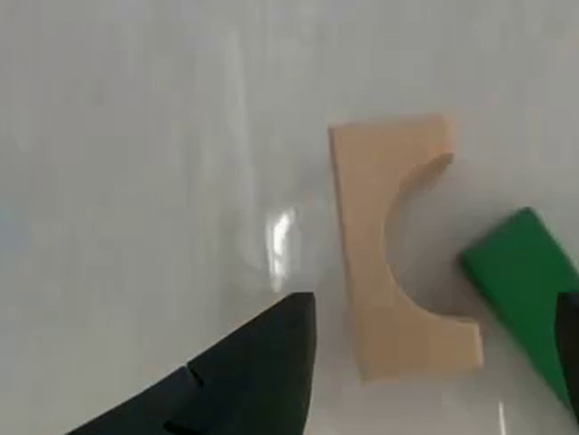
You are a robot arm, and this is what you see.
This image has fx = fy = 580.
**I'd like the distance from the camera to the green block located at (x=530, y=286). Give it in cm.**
15

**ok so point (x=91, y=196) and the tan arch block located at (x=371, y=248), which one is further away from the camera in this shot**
point (x=91, y=196)

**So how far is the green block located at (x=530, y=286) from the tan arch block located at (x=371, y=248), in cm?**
5

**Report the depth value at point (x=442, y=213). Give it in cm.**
17

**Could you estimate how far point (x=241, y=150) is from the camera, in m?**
0.17

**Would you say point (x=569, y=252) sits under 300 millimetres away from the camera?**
yes

